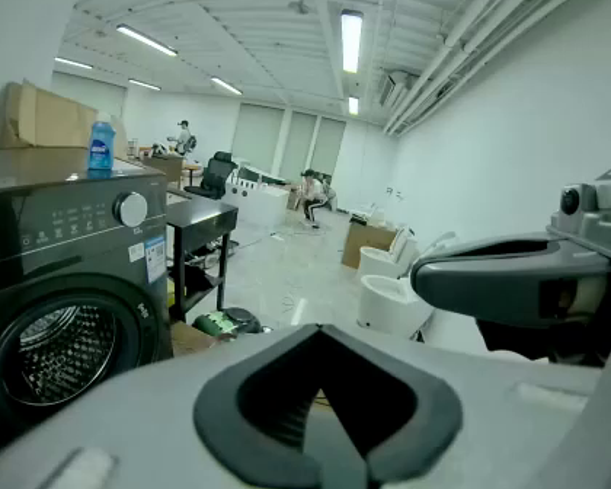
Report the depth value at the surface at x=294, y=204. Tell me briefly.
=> 442.1 cm, roughly.
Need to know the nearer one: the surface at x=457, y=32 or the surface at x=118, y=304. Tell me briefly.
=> The surface at x=118, y=304 is in front.
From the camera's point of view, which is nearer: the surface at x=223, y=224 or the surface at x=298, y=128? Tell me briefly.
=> The surface at x=223, y=224 is closer to the camera.
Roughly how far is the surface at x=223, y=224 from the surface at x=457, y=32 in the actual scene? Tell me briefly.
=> Best guess: 199.8 cm.
